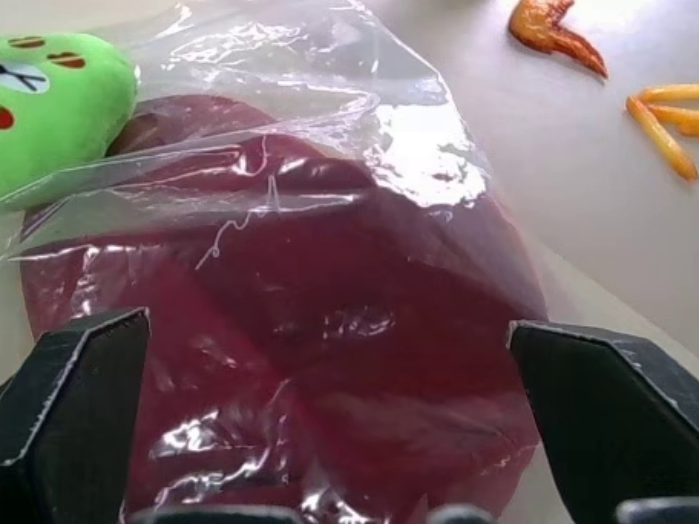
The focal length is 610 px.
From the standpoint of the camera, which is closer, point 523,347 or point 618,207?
point 523,347

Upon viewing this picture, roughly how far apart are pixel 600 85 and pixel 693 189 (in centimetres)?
9.0

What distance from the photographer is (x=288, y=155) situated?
16.9cm

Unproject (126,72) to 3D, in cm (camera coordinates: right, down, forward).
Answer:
(-8.8, -7.5, 23.7)

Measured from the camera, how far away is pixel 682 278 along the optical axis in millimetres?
237

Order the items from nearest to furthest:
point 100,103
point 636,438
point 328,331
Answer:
point 636,438 → point 328,331 → point 100,103

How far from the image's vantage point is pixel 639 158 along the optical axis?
0.968 ft

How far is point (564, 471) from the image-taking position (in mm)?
89

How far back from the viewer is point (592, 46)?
1.206 feet

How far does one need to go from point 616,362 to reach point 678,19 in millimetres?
411

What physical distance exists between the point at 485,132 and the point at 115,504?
261 mm

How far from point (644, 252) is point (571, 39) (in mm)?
180

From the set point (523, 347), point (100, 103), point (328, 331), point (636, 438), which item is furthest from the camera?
point (100, 103)

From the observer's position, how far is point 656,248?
24.8 cm

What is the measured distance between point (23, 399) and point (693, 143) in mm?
327

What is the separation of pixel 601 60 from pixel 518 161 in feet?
0.393

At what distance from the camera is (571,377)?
3.45 inches

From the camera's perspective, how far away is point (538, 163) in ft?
0.934

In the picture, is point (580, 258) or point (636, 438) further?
point (580, 258)

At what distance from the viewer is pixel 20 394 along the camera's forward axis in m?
0.063

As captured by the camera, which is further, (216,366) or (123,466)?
(216,366)

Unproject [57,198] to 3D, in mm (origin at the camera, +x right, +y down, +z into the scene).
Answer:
(-98, -22, 197)

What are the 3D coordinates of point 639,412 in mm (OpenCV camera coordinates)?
(33, 18, 72)
